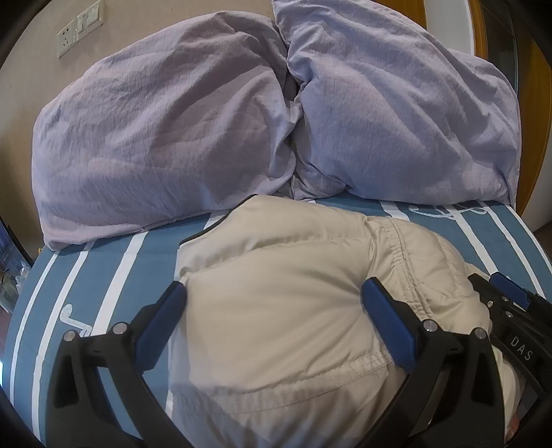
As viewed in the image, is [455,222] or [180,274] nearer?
[180,274]

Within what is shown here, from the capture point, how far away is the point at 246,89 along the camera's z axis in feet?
0.795

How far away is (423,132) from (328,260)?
24.3 cm

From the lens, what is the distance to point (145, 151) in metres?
0.222

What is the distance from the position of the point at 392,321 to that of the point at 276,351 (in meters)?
0.054

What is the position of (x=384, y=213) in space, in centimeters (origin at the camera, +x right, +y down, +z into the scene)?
(16.3, -1.8, 28.6)

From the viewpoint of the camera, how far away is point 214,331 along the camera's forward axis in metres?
0.093

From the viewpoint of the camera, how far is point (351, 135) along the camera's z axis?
24.2 cm

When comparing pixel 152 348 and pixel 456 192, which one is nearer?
pixel 152 348

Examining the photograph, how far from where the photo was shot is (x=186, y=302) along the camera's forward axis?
0.105 m

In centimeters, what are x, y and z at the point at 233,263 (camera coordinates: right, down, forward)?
(-2.3, 2.1, 11.4)

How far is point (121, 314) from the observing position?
0.616ft

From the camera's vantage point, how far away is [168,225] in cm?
30.5

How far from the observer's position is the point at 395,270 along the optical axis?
11.1cm

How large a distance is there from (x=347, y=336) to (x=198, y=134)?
262 millimetres

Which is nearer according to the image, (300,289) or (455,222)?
(300,289)

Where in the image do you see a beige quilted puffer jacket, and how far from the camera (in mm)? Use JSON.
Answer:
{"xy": [286, 310], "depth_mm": 96}

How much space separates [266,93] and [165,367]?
1.134ft

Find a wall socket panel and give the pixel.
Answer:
(79,31)
